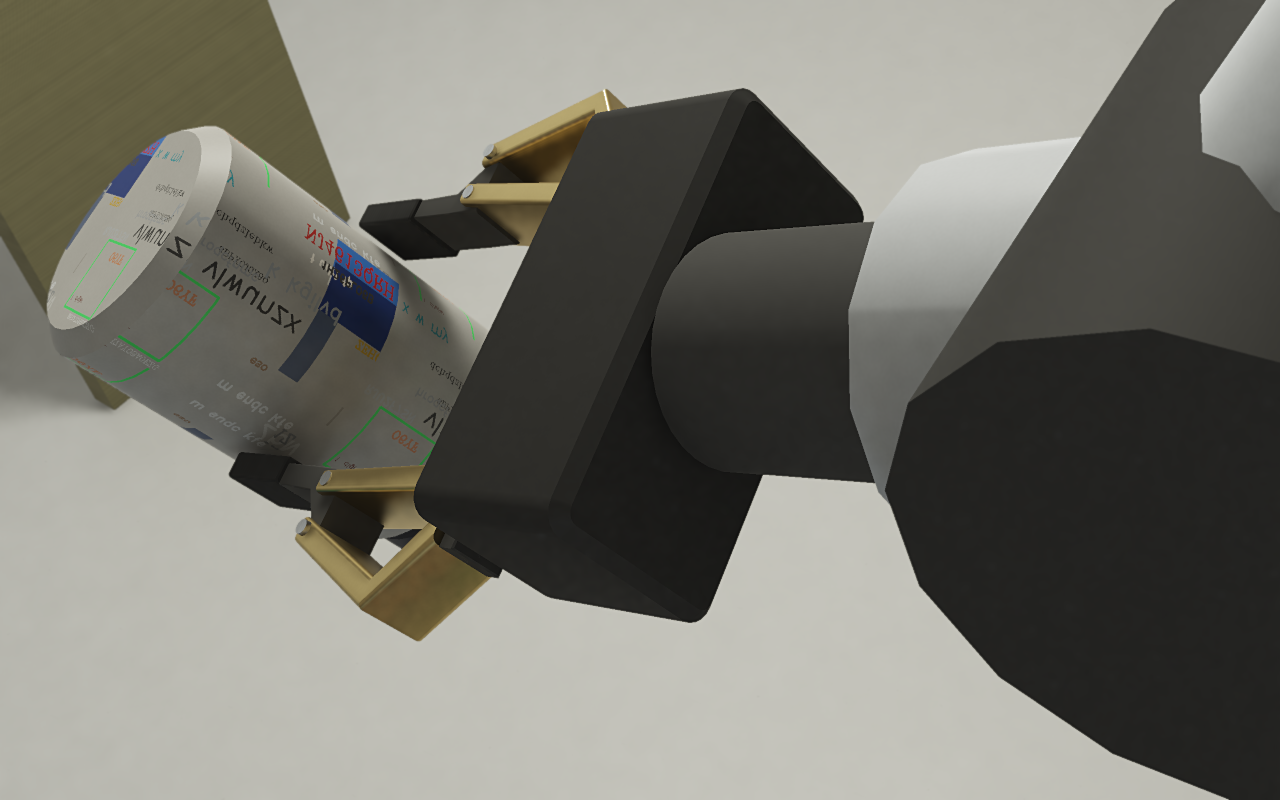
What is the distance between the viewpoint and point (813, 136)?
2.648 metres

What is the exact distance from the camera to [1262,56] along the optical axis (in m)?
0.228

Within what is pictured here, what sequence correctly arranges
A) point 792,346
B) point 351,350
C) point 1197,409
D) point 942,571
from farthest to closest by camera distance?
point 351,350, point 792,346, point 942,571, point 1197,409

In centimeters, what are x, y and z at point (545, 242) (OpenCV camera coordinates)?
(-2.4, -3.9, 39.9)

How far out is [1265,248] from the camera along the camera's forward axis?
0.218m

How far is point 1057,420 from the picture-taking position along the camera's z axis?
23.2cm

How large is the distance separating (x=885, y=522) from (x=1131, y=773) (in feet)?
1.485

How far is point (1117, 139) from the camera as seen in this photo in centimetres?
25.9

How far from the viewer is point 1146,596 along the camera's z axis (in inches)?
9.80

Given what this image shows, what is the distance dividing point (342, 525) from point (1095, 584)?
0.803ft

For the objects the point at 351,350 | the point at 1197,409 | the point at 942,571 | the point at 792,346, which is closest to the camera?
the point at 1197,409

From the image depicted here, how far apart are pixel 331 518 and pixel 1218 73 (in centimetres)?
27.4

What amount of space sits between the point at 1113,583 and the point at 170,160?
0.327m

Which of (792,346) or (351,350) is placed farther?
(351,350)

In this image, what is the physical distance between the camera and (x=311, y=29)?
3.176 m

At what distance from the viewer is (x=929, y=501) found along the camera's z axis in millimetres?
262

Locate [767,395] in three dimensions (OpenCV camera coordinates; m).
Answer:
(0.026, -0.001, 0.331)

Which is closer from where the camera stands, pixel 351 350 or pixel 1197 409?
pixel 1197 409

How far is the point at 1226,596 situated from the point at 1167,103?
0.079m

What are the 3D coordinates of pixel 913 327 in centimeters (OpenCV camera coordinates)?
(4.9, -1.3, 28.6)

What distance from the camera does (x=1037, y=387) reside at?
9.05 inches

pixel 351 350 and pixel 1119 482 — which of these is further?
pixel 351 350

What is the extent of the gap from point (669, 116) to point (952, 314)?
5.26 inches
